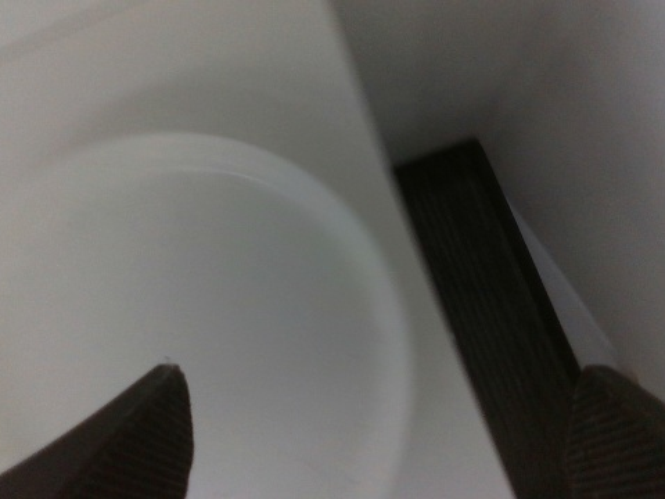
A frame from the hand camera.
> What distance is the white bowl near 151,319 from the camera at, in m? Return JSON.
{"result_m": 0.263}
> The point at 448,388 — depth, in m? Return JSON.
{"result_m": 0.247}
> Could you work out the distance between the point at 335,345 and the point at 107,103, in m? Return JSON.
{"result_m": 0.140}
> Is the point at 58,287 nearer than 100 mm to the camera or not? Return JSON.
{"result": false}
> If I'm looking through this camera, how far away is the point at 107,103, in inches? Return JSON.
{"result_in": 10.5}
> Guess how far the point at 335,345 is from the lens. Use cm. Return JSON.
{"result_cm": 25.3}
